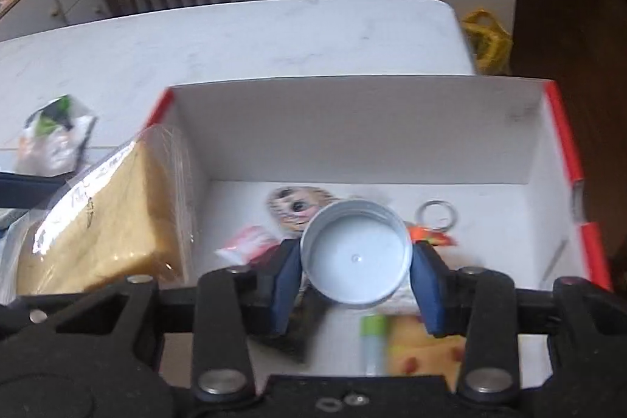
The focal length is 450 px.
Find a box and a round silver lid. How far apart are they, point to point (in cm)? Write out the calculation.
Box: at (368, 131), depth: about 32.8 cm
Round silver lid: at (356, 253), depth: about 14.7 cm
Offset across the image: about 4.6 cm
Depth offset = 32.8 - 14.7 = 18.1 cm
Straight-line distance = sqrt(offset across the image^2 + depth offset^2) = sqrt(4.6^2 + 18.1^2) = 18.7 cm
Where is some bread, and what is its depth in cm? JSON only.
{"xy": [118, 222], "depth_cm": 17.0}
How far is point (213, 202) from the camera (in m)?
0.368
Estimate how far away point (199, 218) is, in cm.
35.6
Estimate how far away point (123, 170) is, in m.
0.191
